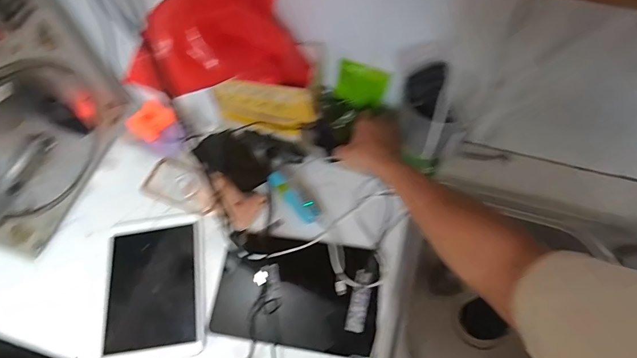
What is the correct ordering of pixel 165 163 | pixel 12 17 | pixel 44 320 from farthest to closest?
pixel 165 163 → pixel 44 320 → pixel 12 17

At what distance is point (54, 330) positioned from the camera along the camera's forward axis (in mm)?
616

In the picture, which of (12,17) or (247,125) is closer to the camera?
(12,17)

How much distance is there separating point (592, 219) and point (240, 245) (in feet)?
2.07

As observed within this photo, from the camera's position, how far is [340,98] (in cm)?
73.7

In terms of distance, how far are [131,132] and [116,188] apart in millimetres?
118

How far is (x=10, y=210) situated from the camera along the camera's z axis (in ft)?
1.90

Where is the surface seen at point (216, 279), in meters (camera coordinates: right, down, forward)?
(-0.180, 0.176, 0.663)

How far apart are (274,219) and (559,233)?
0.52 metres

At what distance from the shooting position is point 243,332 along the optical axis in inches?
24.78

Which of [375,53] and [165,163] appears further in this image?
[165,163]

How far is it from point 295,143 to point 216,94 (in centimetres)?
17.7

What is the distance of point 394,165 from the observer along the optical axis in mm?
547

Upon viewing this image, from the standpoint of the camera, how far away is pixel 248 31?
0.56 meters

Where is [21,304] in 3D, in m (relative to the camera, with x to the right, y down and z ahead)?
(-0.511, 0.216, 0.638)

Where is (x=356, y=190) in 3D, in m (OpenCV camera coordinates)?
(0.075, 0.023, 0.756)

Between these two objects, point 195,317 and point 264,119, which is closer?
point 195,317

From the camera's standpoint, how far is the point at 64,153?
2.237 ft

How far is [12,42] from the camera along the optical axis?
50.9cm

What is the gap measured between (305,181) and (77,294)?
1.467 ft

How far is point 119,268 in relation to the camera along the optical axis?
66.9 cm

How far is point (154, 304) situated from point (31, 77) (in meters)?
0.44

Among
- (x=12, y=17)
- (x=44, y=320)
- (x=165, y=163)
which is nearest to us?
(x=12, y=17)
